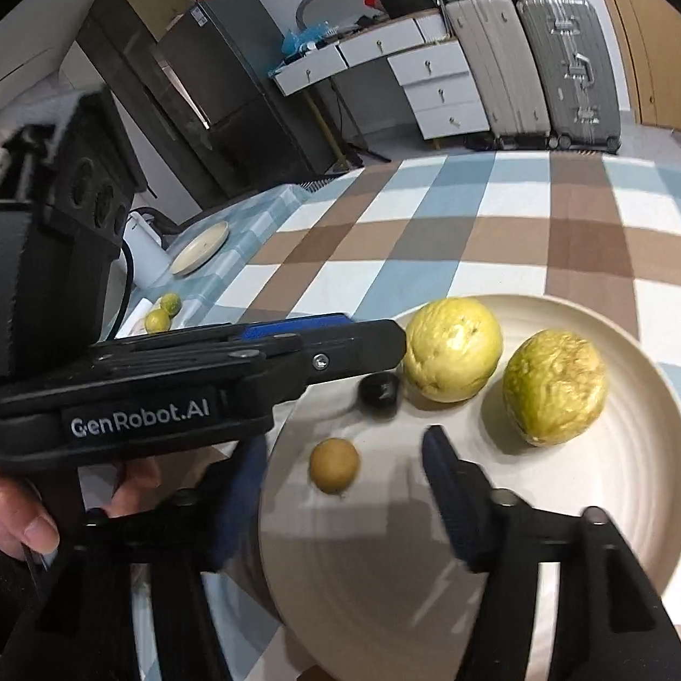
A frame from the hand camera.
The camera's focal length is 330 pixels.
Between the tan round fruit at (335,462) and the cream plate at (206,244), the one lying at greater depth is the cream plate.
